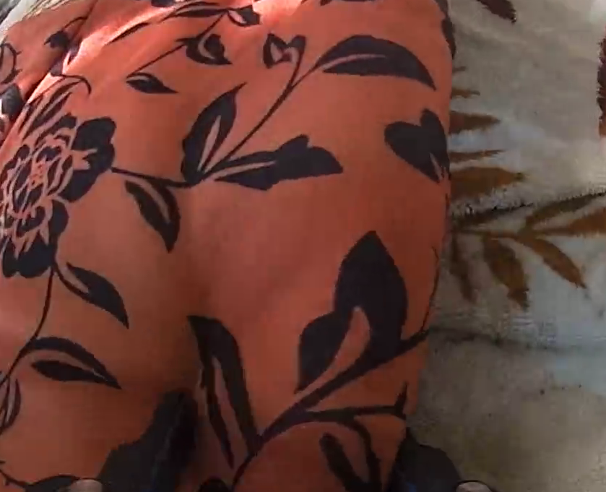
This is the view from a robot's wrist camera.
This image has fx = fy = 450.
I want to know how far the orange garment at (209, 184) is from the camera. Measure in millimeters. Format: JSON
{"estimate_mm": 120}
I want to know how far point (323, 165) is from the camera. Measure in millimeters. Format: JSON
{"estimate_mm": 107}
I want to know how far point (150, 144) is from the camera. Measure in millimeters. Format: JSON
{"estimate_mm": 133}
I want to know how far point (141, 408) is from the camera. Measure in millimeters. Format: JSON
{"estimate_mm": 110}
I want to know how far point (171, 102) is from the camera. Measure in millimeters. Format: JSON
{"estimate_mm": 140}
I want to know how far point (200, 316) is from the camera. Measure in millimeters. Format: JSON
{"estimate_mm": 113}
